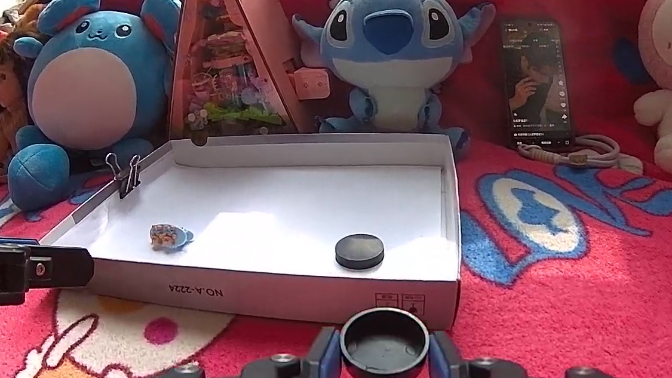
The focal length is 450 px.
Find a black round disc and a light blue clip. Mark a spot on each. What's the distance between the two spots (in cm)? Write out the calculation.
Black round disc: at (357, 252), depth ≈ 30.0 cm
Light blue clip: at (168, 238), depth ≈ 31.1 cm
Gap in the image plane ≈ 14.6 cm
Depth gap = 31.1 − 30.0 = 1.1 cm
Total distance = √(gap in the image plane² + depth gap²) = √(14.6² + 1.1²) = 14.6 cm
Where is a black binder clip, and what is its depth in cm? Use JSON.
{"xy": [128, 181], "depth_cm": 36.9}
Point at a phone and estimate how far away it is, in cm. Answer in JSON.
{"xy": [536, 85], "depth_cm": 47.9}
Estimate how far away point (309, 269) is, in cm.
29.6
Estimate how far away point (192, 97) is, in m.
0.473
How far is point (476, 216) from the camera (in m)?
0.350
